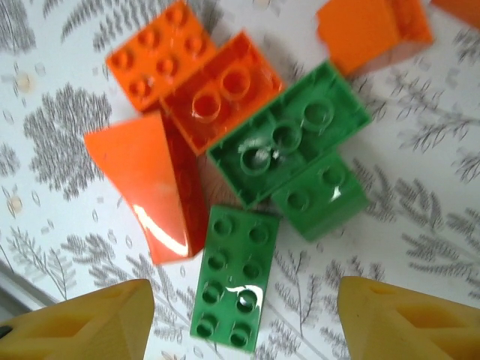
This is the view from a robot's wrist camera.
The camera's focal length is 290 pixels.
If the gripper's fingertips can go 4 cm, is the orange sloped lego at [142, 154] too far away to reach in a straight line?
Yes

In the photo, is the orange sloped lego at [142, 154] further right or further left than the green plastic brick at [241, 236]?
Left

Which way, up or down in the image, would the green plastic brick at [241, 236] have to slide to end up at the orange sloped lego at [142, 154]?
Up

